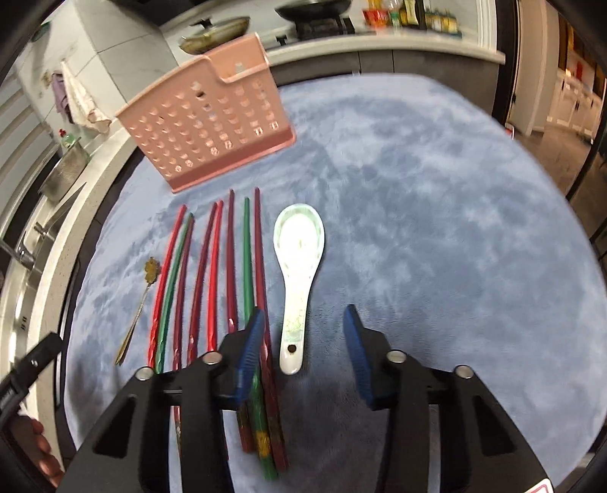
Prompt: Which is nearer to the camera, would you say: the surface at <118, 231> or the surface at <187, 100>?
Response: the surface at <187, 100>

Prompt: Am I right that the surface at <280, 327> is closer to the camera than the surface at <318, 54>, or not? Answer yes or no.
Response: yes

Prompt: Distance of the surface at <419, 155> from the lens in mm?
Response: approx. 197 mm

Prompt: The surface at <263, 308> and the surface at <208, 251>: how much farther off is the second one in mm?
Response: approx. 46 mm

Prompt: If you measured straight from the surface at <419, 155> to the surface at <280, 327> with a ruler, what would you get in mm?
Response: approx. 201 mm

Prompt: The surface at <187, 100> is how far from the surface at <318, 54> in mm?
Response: approx. 597 mm

